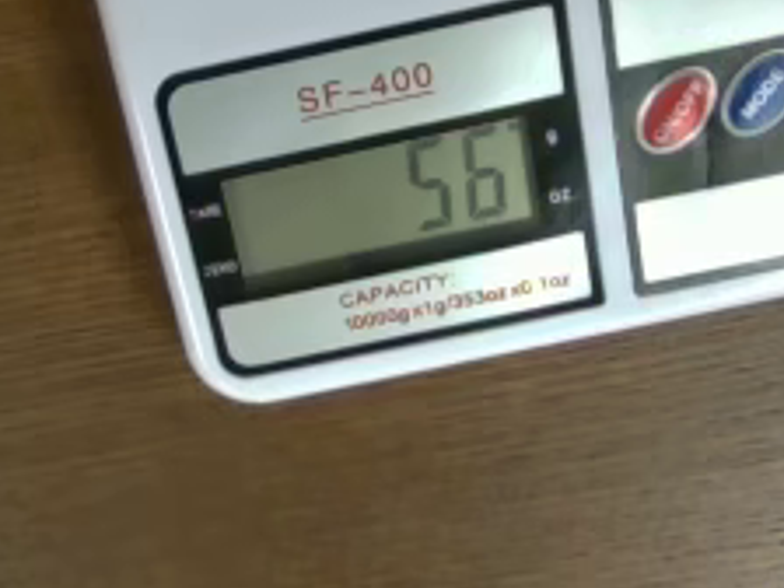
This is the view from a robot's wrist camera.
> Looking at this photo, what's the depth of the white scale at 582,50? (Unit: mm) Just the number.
186
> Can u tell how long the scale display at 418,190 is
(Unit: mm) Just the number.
52
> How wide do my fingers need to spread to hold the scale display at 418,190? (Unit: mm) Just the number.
18
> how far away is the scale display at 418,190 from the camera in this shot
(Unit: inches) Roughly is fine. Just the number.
8
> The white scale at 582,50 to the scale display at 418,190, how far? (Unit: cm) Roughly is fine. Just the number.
4
